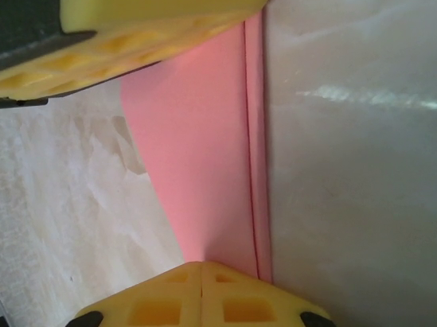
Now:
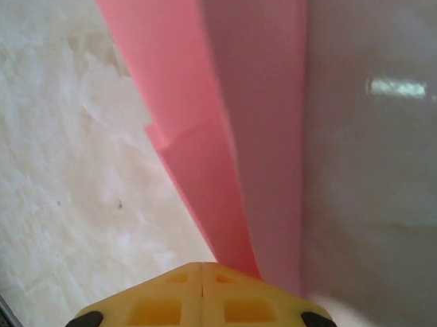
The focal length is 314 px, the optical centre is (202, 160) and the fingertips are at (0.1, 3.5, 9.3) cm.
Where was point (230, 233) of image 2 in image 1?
out of view
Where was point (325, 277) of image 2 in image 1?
out of view
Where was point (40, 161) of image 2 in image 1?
[54, 232]
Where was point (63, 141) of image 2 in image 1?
[72, 217]
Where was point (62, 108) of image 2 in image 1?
[71, 185]
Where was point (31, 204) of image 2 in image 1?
[46, 269]
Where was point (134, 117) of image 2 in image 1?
[140, 216]
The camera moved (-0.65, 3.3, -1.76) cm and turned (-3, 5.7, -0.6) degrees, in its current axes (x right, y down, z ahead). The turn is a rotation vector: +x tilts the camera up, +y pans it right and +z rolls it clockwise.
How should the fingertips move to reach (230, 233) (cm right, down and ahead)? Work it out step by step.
In image 1: out of view, so can't triangulate
Estimated depth ≈ 9.3 cm
Right of the camera = (x − centre x) × depth / focal length = (230 − 202) × 9.3 / 314 = 0.8 cm
Down from the camera = (y − centre y) × depth / focal length = (233 − 160) × 9.3 / 314 = 2.2 cm
Offset = (right, down, depth) − fingertips = (0.8, 2.2, 9.3) − (0.1, 3.5, 9.3) = (0.7, -1.3, 0.0) cm
Between the fingers? maybe
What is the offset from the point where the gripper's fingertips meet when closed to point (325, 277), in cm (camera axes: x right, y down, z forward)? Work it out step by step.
In image 1: out of view, so can't triangulate
Estimated depth ≈ 9.2 cm
Right of the camera = (x − centre x) × depth / focal length = (325 − 202) × 9.2 / 314 = 3.6 cm
Down from the camera = (y − centre y) × depth / focal length = (277 − 160) × 9.2 / 314 = 3.4 cm
Offset = (right, down, depth) − fingertips = (3.6, 3.4, 9.2) − (0.1, 3.5, 9.3) = (3.5, -0.1, -0.1) cm
Between the fingers? maybe
